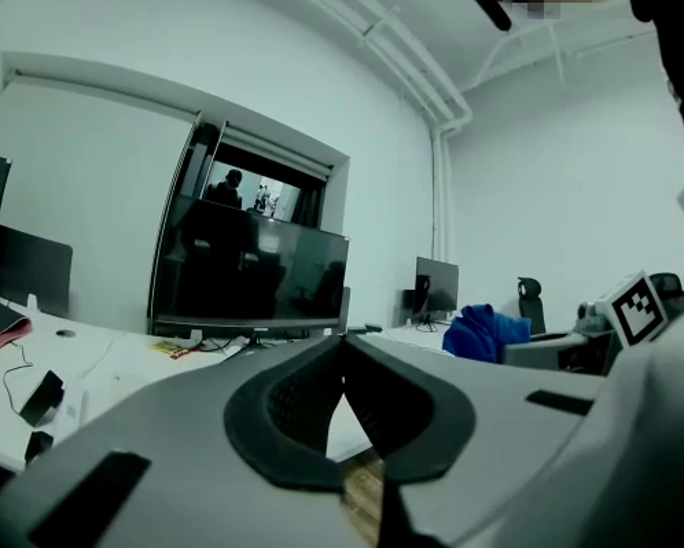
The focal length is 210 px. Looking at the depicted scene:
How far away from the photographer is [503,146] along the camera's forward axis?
151.6 cm

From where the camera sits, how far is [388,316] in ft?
4.661

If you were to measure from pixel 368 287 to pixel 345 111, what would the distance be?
45.10 inches

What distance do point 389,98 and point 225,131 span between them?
4.612ft

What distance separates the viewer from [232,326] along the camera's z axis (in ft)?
1.926

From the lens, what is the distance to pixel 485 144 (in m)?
1.652

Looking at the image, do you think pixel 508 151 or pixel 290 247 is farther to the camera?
pixel 508 151

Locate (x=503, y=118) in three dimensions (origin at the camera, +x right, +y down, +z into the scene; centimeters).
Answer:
(172.9, -155.8, 146.1)

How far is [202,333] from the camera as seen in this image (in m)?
0.663

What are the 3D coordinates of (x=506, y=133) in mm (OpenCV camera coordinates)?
(1700, -1357, 1472)

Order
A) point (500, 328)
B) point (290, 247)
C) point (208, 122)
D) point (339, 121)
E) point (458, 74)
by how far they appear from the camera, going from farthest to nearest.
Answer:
point (458, 74)
point (339, 121)
point (208, 122)
point (290, 247)
point (500, 328)

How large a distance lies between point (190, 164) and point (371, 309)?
1.304 meters

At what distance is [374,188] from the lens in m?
1.262

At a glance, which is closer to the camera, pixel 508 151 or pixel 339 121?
pixel 339 121

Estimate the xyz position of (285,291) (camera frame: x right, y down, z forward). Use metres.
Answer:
(-0.188, 0.062, 0.679)

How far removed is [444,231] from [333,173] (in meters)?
1.207

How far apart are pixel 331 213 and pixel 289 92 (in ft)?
2.434

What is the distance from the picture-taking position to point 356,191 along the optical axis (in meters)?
1.160

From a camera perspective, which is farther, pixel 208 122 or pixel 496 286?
pixel 496 286

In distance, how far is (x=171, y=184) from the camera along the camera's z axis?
0.700 m

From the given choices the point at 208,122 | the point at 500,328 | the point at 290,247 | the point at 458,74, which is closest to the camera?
the point at 500,328

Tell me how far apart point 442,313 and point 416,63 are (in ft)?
7.276

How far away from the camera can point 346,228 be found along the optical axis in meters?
1.128
